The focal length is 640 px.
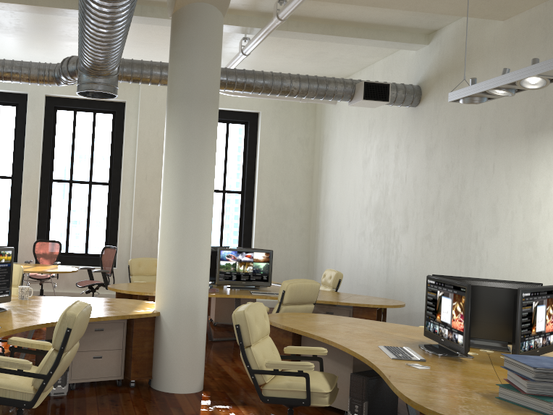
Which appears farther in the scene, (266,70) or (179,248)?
(266,70)

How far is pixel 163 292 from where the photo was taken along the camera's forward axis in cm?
604

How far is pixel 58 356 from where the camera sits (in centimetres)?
390

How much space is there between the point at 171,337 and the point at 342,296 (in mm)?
3474

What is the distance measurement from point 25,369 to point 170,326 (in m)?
2.23

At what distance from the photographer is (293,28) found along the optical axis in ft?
29.2

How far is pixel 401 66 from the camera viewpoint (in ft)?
33.5

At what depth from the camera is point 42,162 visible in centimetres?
1202

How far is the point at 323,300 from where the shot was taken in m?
8.21

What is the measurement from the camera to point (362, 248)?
36.3 feet

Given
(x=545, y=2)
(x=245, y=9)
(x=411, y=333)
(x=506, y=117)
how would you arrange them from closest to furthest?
(x=411, y=333), (x=545, y=2), (x=506, y=117), (x=245, y=9)

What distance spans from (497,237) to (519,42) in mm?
2176

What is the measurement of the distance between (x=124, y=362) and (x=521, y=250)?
14.4 ft

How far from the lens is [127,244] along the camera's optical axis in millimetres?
12321

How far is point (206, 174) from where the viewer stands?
20.1 feet

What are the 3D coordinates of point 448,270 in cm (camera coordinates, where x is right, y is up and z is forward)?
(215, -81, 870)

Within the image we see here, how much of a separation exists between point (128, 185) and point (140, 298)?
15.9 feet

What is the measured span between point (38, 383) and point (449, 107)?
670 centimetres

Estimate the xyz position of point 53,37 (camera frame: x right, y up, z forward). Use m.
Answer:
(-3.52, 2.71, 9.76)

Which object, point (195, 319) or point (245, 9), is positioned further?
point (245, 9)

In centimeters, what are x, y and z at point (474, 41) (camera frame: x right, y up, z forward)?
(240, 205, 848)

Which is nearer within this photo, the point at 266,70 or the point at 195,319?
the point at 195,319

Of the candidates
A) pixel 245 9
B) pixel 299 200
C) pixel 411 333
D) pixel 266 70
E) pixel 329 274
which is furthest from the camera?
pixel 299 200
